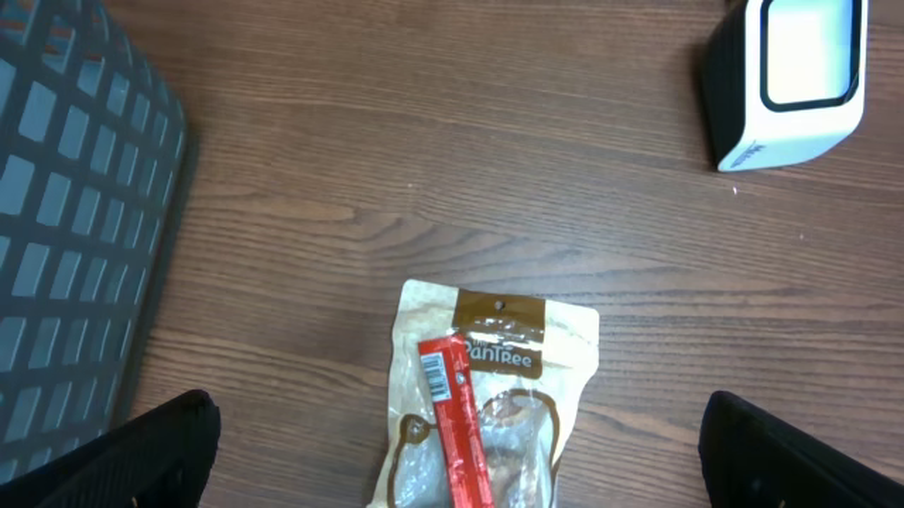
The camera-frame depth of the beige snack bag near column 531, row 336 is 13.6 inches.
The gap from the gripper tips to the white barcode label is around 9.3 inches.
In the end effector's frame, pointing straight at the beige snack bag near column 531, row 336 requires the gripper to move down.
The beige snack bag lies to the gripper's right.
